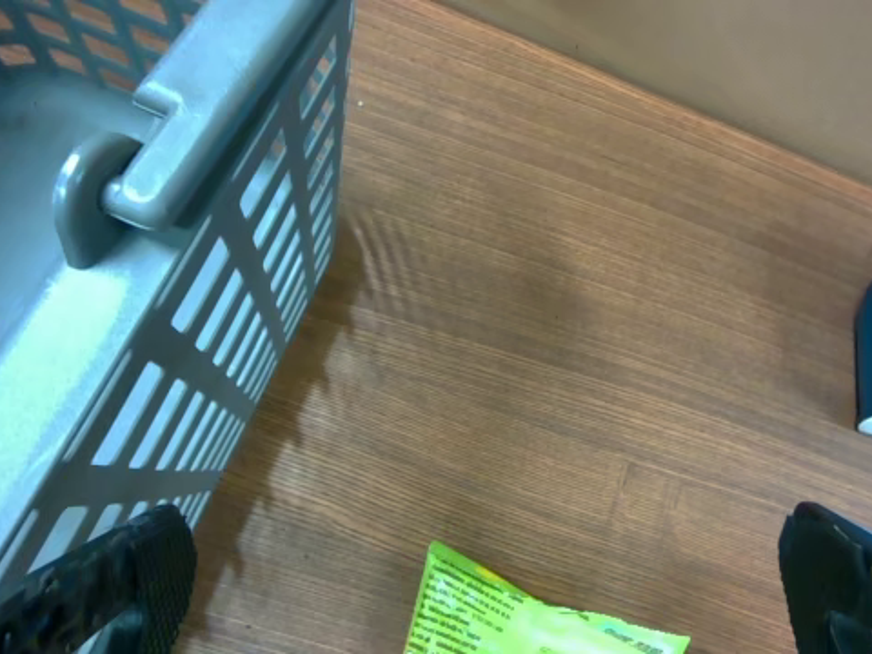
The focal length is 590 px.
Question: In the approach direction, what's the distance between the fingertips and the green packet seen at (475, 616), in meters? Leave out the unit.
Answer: 0.141

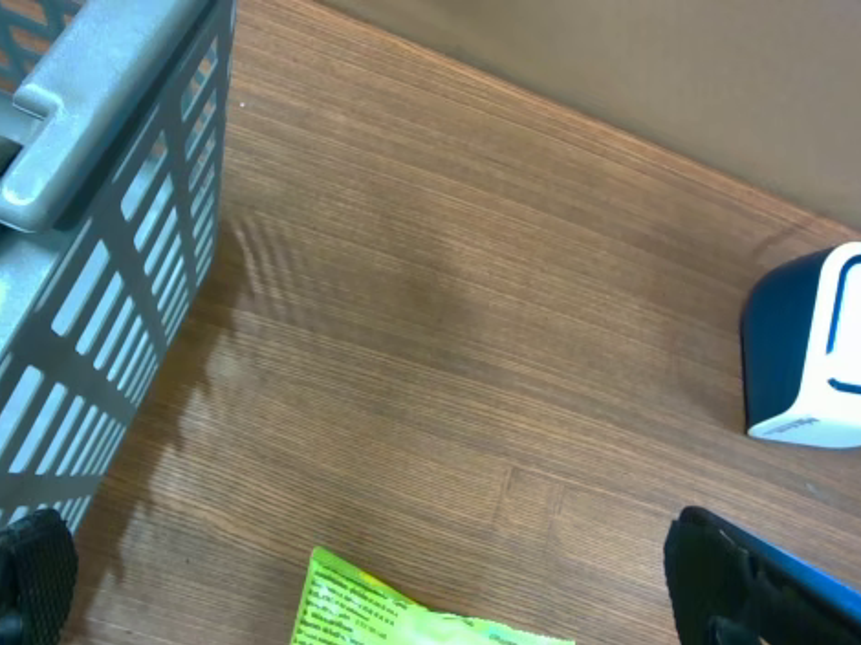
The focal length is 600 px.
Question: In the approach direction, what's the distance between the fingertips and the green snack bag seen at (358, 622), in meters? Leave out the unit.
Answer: 0.139

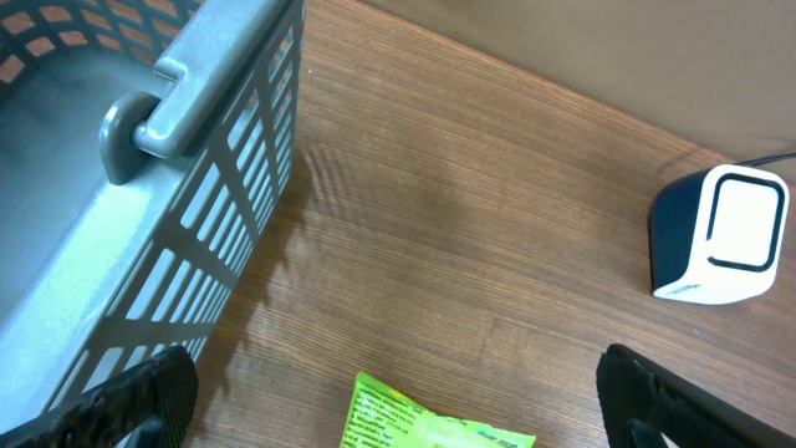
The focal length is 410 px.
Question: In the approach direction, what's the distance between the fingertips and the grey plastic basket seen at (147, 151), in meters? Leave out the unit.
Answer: 0.045

